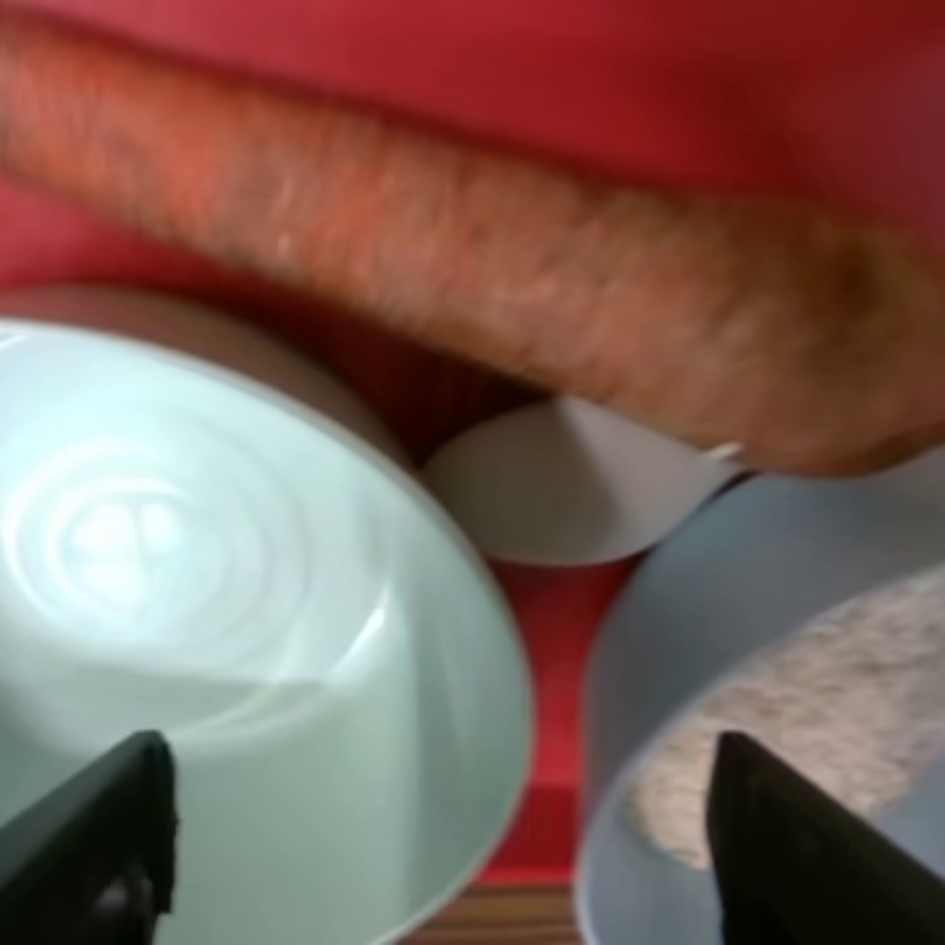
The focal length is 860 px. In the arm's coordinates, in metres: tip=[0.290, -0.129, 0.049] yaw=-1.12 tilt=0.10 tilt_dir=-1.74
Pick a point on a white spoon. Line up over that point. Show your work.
White spoon: pixel (565, 486)
Spot straight below the gripper: (418, 533)
Gap right in the picture ≈ 0.023 m
Gap up in the picture ≈ 0.007 m
Picture right, in the arm's axes = (cos(yaw), sin(yaw)) = (cos(-1.12), sin(-1.12)) = (0.436, -0.900)
Picture up, in the arm's axes = (-sin(yaw), cos(yaw)) = (0.900, 0.436)
Move = gap right · picture right + gap up · picture up = 0.023 · (0.436, -0.900) + 0.007 · (0.900, 0.436) = (0.016, -0.018) m
Goal = tip + move = (0.290, -0.129) + (0.016, -0.018) = (0.306, -0.147) m
Distance to move = √(0.016² + (-0.018)²) = 0.024 m
Lined up already (within 0.02 m)? 0.024 ≥ 0.02, so no
